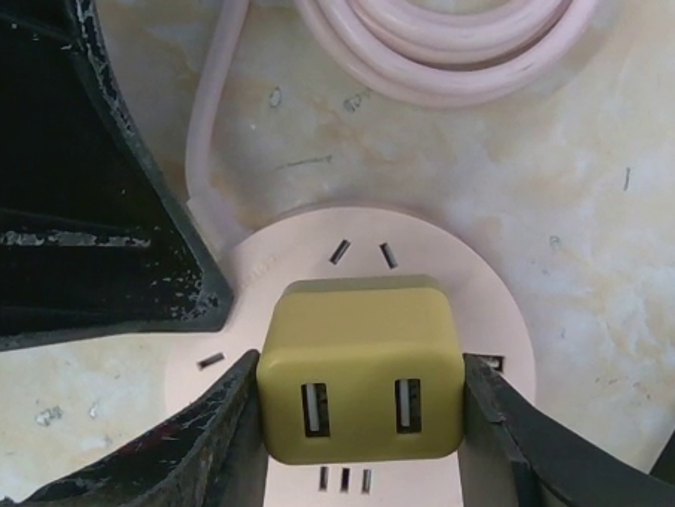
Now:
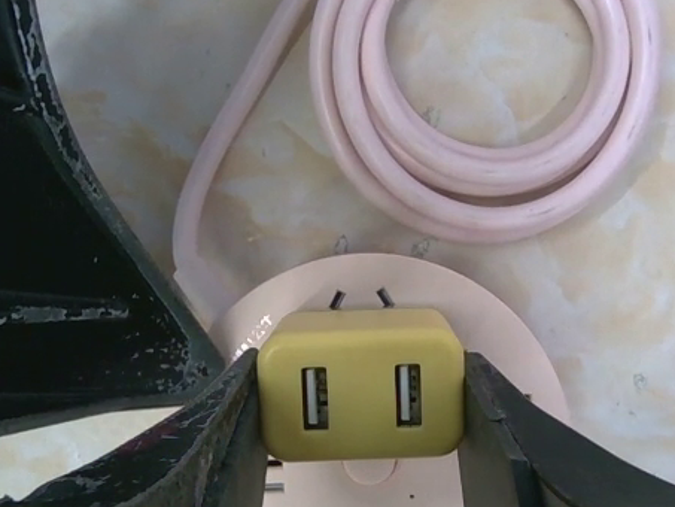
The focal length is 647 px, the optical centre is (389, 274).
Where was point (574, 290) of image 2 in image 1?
[499, 152]
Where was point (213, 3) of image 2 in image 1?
out of view
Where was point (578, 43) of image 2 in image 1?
out of view
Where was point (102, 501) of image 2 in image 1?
on the gripper
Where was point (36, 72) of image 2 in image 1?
moved
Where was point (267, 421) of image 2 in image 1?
on the gripper
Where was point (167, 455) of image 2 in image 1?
on the gripper
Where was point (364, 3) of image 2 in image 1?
out of view
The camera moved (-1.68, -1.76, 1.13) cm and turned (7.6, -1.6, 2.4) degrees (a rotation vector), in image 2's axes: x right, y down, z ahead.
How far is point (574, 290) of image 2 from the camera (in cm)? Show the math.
Match in image 1: (499, 152)
Lens distortion: small
Corrected for the turn = (499, 152) rotated by (-7.6, 1.6, -2.4) degrees = (512, 234)
Disparity in x = 512 − 574 = -62 px
Pixels from centre = 512 − 389 = 123 px
Depth = (focal length × move right − pixels from centre × move ahead) ÷ disparity = (647 × (-1.68) − 123 × 1.13) ÷ (-62) = (-1086.96 − 138.99) ÷ (-62) = -1225.95 ÷ (-62) = 19.8 cm
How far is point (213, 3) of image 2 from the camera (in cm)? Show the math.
Match in image 1: out of view, so can't triangulate
Depth ≈ 19.1 cm
